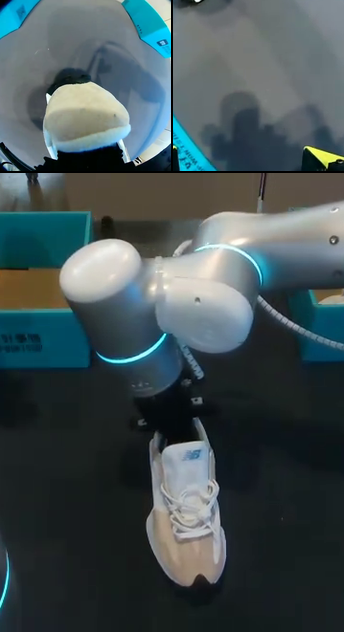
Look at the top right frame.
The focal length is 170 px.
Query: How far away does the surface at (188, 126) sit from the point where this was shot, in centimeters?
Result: 29.3 centimeters
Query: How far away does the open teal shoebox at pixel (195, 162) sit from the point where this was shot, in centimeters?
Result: 23.3 centimeters
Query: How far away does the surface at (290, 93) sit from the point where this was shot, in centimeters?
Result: 31.7 centimeters
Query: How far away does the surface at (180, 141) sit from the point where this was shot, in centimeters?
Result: 24.0 centimeters
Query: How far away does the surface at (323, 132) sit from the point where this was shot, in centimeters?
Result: 30.7 centimeters
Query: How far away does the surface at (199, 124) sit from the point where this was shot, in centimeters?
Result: 29.6 centimeters
